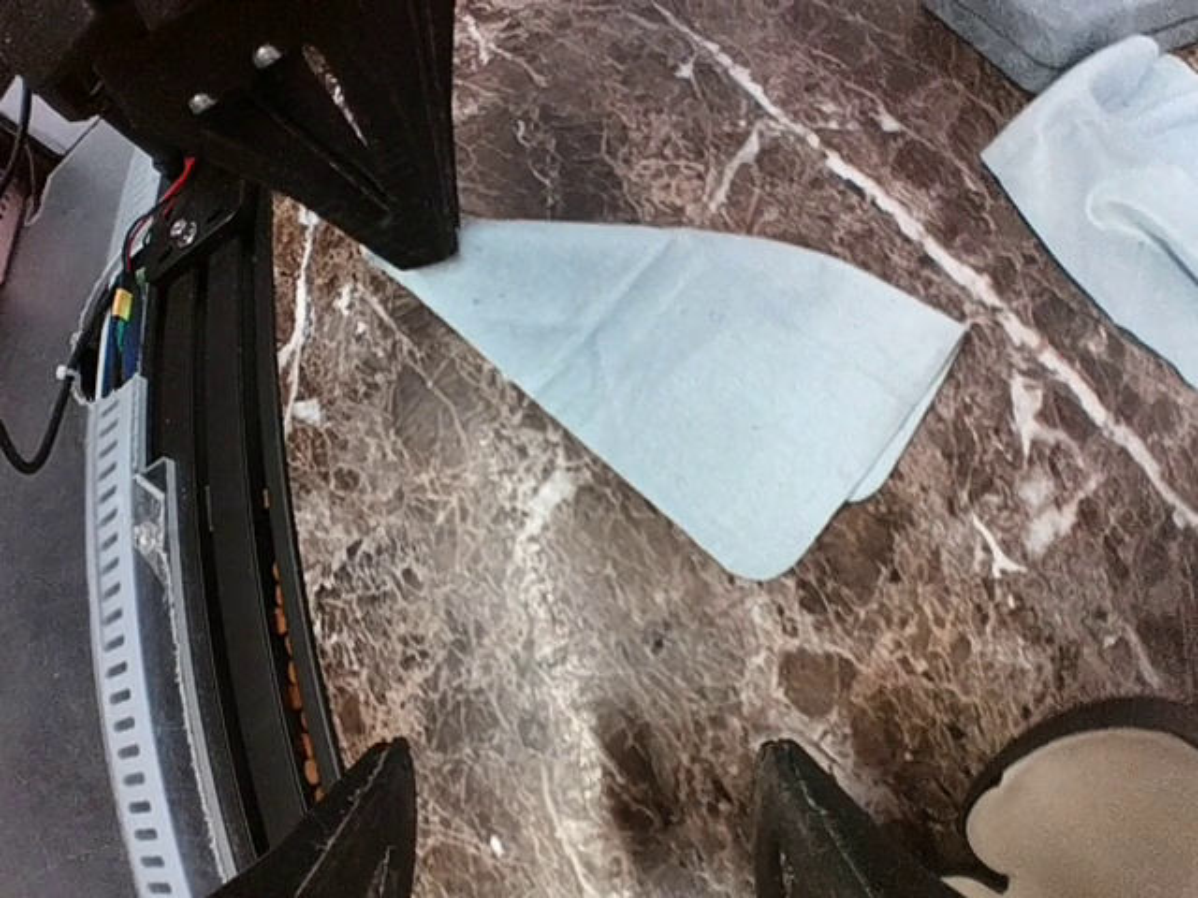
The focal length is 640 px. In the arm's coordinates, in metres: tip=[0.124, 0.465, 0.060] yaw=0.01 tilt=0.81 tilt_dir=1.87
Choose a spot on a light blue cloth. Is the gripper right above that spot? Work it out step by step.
Light blue cloth: at (1095, 163)
Spot straight below the gripper: (647, 739)
Gap right in the picture ≈ 0.138 m
Gap up in the picture ≈ 0.133 m
Picture right, in the arm's axes = (cos(yaw), sin(yaw)) = (cos(0.01), sin(0.01)) = (1.000, 0.010)
Picture up, in the arm's axes = (-sin(yaw), cos(yaw)) = (-0.010, 1.000)
Move = gap right × picture right + gap up × picture up = 0.138 × (1.000, 0.010) + 0.133 × (-0.010, 1.000) = (0.137, 0.134) m
New position = tip + move = (0.124, 0.465) + (0.137, 0.134) = (0.261, 0.599) m
Length of the move = √(0.137² + 0.134²) = 0.192 m
Lined up (within 0.02 m)? 0.192 ≥ 0.02, so no
